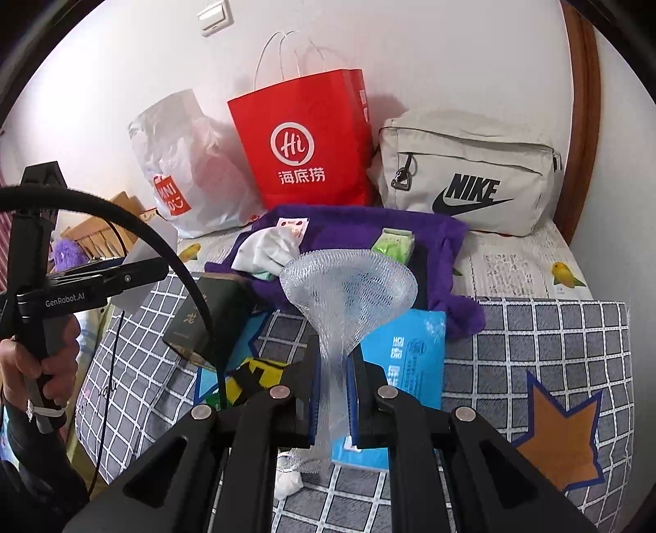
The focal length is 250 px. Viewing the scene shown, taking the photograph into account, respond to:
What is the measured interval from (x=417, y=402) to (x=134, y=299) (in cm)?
22.3

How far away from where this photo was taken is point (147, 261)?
155 millimetres

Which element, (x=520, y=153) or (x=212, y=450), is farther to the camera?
(x=520, y=153)

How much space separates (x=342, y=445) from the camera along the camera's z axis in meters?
0.161

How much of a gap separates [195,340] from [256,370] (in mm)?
79

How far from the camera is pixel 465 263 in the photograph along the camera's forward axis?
1.116 feet

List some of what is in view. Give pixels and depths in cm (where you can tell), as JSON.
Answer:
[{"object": "dark green box", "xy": [228, 309], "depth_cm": 29.3}, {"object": "grey checked cushion", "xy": [533, 357], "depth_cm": 21.5}, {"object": "clear foam mesh sleeve", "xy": [349, 283]}]

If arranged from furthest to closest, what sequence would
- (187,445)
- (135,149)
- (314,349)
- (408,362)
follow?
(135,149) > (408,362) > (314,349) > (187,445)

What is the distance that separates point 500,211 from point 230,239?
1.716 feet

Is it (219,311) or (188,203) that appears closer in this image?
(219,311)

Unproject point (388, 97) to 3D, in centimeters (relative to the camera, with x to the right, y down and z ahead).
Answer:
(11.1, -36.9, 40.8)

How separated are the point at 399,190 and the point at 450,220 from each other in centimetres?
9.9

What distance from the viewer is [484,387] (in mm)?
214

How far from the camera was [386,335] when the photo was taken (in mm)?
222

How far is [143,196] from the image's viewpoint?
2.439 feet

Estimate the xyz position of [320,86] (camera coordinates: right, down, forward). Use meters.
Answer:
(-0.021, -0.297, 0.306)

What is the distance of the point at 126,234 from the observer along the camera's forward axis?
744 millimetres

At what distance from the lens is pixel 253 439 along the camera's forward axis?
5.3 cm
